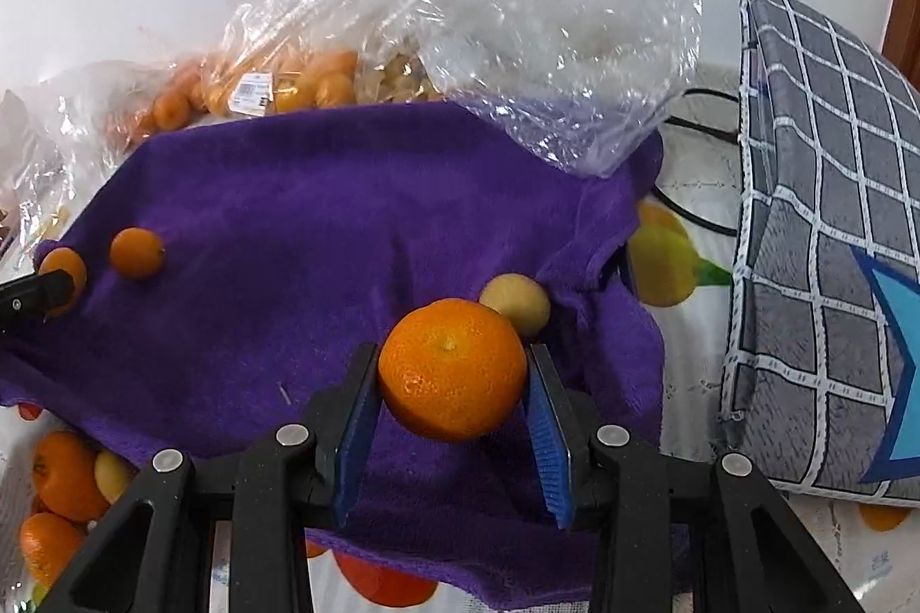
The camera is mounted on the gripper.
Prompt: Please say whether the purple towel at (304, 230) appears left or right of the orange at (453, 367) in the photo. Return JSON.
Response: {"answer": "left"}

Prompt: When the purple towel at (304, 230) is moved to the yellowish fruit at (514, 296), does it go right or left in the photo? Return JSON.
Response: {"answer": "right"}

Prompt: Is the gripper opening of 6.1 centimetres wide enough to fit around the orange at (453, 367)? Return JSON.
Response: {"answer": true}

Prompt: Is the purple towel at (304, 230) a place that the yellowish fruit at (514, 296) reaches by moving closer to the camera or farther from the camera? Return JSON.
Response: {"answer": "farther"}

